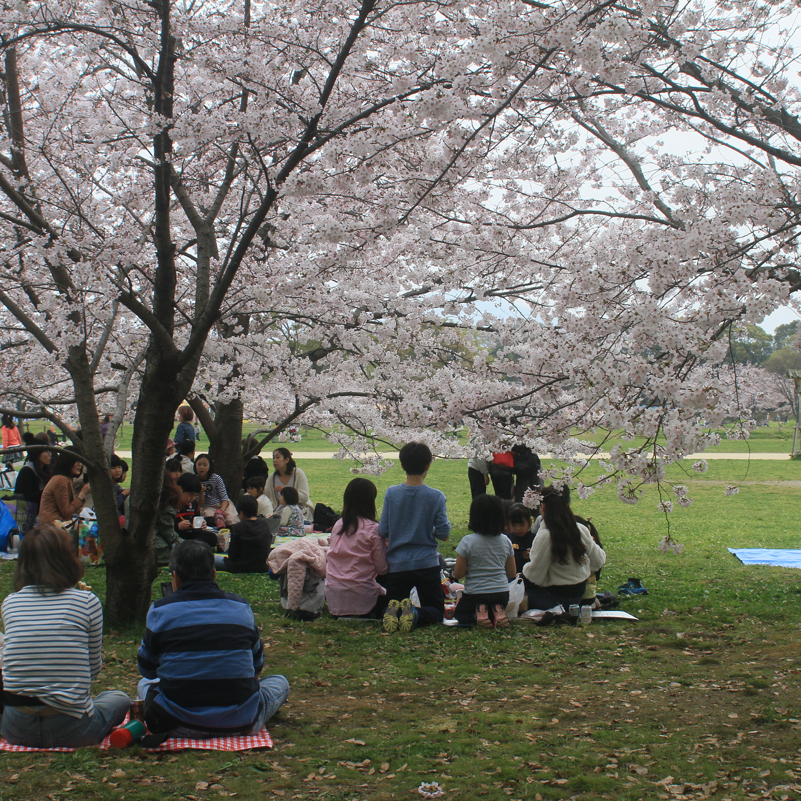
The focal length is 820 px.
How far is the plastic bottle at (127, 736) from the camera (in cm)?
380.5
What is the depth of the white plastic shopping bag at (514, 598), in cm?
679.3
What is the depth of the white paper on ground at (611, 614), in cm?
674.6
